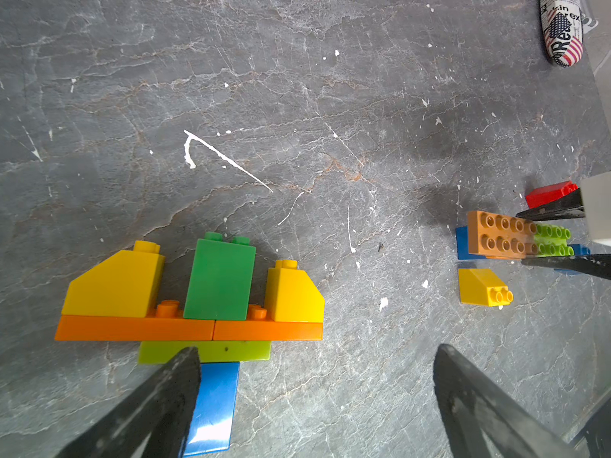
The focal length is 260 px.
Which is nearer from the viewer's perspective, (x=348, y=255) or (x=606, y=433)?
(x=348, y=255)

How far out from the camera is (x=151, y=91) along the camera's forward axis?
16.7 cm

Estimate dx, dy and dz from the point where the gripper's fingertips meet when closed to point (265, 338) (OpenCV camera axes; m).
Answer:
(-0.025, 0.009, 0.047)

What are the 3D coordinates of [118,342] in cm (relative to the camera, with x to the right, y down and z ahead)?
(-10.1, 5.8, 14.6)

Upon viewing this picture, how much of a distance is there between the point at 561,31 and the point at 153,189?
1.995ft

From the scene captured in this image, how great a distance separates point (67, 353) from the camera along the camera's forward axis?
13.7cm

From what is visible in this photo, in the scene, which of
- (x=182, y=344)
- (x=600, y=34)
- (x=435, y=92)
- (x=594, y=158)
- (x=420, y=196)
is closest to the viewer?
(x=182, y=344)

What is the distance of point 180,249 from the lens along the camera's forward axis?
16.2cm

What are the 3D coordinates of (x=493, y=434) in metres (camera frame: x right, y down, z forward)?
(0.049, 0.050, 0.067)

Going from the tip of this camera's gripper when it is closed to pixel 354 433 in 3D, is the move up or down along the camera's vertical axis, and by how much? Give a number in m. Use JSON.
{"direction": "down", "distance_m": 0.093}

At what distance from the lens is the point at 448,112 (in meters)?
0.281

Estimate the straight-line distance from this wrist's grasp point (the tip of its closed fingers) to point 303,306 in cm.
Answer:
5.8

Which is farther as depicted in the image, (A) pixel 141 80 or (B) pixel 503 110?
(B) pixel 503 110

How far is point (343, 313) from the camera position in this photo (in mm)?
200

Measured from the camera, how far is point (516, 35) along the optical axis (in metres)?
0.370

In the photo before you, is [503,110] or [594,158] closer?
[503,110]

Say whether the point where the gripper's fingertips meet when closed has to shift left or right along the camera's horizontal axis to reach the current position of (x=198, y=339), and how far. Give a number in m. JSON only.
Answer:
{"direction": "left", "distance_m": 0.057}

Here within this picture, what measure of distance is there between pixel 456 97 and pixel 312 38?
0.186 metres

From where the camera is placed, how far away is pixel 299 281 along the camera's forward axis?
0.156 metres

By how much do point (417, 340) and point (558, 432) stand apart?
230 millimetres

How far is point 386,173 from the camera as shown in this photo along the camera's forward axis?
234 millimetres

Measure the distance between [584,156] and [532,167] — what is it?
17.9 centimetres

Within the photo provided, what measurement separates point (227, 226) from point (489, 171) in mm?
306

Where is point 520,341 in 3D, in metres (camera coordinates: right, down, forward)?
(0.237, 0.116, 0.278)

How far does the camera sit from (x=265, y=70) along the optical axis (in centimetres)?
19.9

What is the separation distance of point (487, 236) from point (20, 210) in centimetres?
30.9

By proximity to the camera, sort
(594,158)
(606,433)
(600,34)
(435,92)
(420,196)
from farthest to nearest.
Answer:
(600,34), (594,158), (606,433), (435,92), (420,196)
